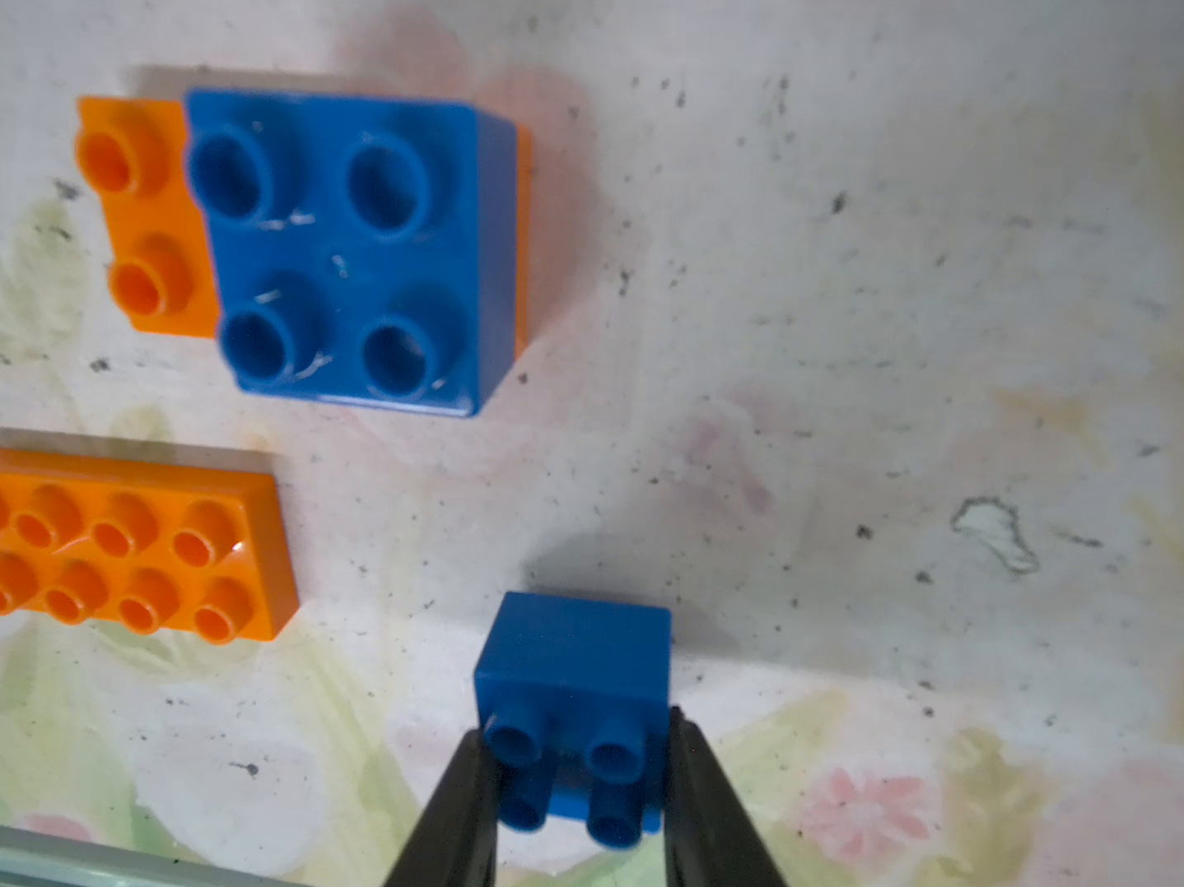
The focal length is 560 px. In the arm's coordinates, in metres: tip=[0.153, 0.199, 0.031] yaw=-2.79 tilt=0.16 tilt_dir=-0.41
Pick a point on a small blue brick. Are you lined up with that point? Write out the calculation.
Small blue brick: pixel (573, 643)
Where the gripper would land: (576, 756)
Offset right in the picture: about -0.002 m
Offset up in the picture: about 0.019 m
Picture right, in the arm's axes = (cos(yaw), sin(yaw)) = (cos(-2.79), sin(-2.79)) = (-0.939, -0.344)
Picture up, in the arm's axes = (-sin(yaw), cos(yaw)) = (0.344, -0.939)
Move = offset right * picture right + offset up * picture up = -0.002 * (-0.939, -0.344) + 0.019 * (0.344, -0.939) = (0.008, -0.017) m
Goal = tip + move = (0.153, 0.199) + (0.008, -0.017) = (0.161, 0.182) m
Length of the move = sqrt(0.008^2 + (-0.017)^2) = 0.019 m
Lined up (within 0.02 m)? 0.019 < 0.02, so yes
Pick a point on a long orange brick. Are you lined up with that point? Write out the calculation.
Long orange brick: pixel (120, 547)
Where the gripper would land: (576, 756)
Offset right in the picture: about -0.088 m
Offset up in the picture: about 0.027 m
Picture right, in the arm's axes = (cos(yaw), sin(yaw)) = (cos(-2.79), sin(-2.79)) = (-0.939, -0.344)
Picture up, in the arm's axes = (-sin(yaw), cos(yaw)) = (0.344, -0.939)
Move = offset right * picture right + offset up * picture up = -0.088 * (-0.939, -0.344) + 0.027 * (0.344, -0.939) = (0.092, 0.005) m
Goal = tip + move = (0.153, 0.199) + (0.092, 0.005) = (0.245, 0.204) m
Length of the move = sqrt(0.092^2 + 0.005^2) = 0.092 m
Lined up (within 0.02 m)? 0.092 >= 0.02, so no
